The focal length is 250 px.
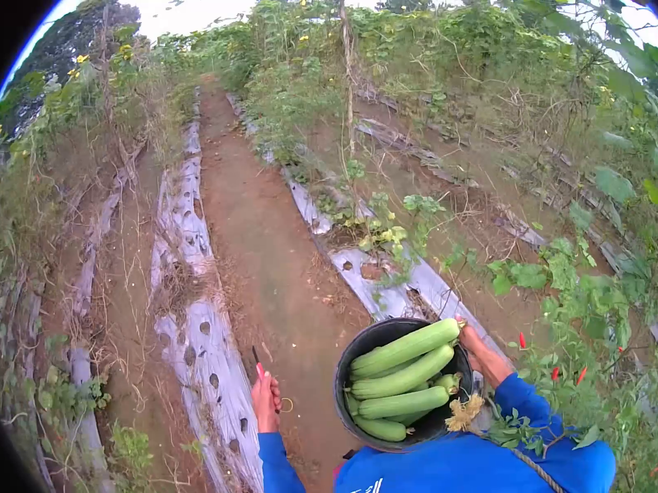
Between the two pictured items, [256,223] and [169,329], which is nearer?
[169,329]

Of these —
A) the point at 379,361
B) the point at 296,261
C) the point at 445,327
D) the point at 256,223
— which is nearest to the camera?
the point at 445,327

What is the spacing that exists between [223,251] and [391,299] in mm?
1388

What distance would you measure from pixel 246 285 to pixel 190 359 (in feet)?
2.280

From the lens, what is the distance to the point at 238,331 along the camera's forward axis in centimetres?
150.2

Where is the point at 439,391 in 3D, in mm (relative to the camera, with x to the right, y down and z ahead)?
(227, 305, 428)

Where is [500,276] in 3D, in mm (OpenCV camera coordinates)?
(674, 112, 825)

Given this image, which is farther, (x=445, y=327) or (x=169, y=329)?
(x=169, y=329)

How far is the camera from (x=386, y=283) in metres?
1.551

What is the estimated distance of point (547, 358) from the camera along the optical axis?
197mm

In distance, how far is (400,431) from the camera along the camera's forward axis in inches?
17.57

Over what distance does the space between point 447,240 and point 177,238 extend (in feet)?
6.451

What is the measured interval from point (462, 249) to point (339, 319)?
873 millimetres

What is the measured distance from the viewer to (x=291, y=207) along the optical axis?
2252 mm

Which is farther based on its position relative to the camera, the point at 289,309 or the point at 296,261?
the point at 296,261

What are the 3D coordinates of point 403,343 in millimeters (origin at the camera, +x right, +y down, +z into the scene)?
(162, 215, 512)

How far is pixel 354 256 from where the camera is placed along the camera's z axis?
1.726 m

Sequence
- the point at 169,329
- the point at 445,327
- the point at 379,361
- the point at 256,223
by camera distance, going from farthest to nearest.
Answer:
1. the point at 256,223
2. the point at 169,329
3. the point at 379,361
4. the point at 445,327

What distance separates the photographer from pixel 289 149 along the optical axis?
7.729 ft

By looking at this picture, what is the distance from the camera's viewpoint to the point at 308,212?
2127mm

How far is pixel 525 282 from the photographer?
65.4cm

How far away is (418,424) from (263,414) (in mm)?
414

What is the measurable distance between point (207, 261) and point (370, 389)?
1.691 m
